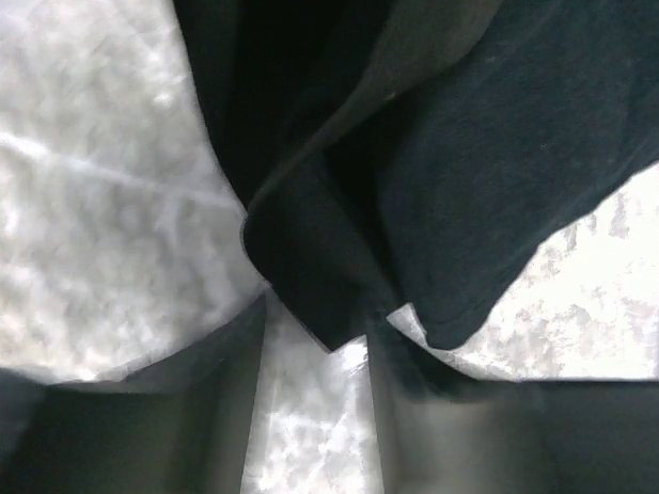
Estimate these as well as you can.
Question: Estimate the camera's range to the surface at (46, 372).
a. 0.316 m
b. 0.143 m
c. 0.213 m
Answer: b

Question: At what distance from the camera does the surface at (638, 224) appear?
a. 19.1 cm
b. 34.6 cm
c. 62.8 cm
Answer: a

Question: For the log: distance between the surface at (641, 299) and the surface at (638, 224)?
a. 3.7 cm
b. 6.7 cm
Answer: a

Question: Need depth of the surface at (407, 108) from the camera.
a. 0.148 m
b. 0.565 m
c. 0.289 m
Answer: a

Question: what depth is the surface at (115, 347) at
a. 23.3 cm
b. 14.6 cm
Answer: b

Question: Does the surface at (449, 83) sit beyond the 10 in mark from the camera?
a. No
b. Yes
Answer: a

